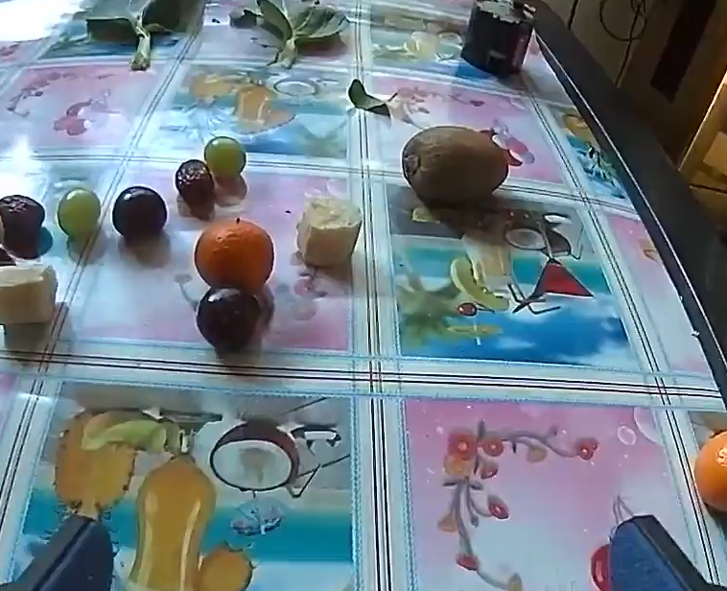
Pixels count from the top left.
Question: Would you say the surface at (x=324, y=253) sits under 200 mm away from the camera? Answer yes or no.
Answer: No.

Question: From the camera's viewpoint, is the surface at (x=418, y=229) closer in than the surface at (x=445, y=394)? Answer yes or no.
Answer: No.

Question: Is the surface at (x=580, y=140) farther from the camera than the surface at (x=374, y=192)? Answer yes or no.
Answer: Yes.

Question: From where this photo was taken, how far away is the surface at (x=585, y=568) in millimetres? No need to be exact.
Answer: About 197 mm.

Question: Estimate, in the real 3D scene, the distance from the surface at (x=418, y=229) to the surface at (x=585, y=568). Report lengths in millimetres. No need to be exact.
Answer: About 193 mm.

